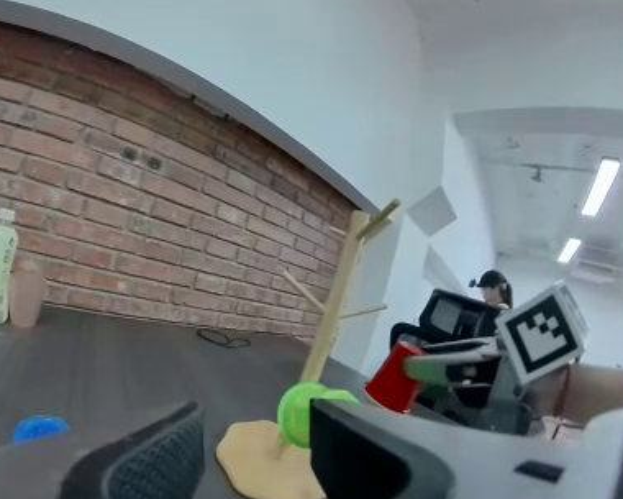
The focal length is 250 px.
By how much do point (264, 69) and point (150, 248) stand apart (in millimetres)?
636

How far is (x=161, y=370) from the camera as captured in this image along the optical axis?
0.376 m

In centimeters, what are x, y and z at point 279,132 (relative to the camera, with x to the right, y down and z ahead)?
(-8.9, -37.1, 74.8)

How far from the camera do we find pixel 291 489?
20.6 cm

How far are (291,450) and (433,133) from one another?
1.502m

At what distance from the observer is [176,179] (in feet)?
2.082

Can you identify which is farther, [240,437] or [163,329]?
[163,329]

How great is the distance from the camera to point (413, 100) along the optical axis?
1402 millimetres

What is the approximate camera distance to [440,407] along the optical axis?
0.799 meters

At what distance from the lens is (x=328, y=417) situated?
9.3cm

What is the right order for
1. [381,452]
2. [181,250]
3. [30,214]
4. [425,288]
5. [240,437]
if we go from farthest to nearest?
[425,288] > [181,250] > [30,214] > [240,437] > [381,452]

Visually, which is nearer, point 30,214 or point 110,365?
point 110,365

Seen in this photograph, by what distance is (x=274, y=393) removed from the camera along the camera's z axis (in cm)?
46.6

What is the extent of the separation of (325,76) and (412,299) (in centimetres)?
122.5

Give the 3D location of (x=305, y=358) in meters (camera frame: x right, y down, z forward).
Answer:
(-0.010, 0.362, 0.781)

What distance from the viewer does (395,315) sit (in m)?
1.318

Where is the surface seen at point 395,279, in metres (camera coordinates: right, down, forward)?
(0.433, 0.149, 1.267)

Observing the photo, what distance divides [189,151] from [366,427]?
0.779 m

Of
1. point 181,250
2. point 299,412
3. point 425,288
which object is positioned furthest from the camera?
point 425,288

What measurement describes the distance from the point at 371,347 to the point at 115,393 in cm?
112.7

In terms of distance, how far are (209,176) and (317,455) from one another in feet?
2.512

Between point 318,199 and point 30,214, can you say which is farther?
point 318,199

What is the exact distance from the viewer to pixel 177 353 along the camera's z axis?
472 mm
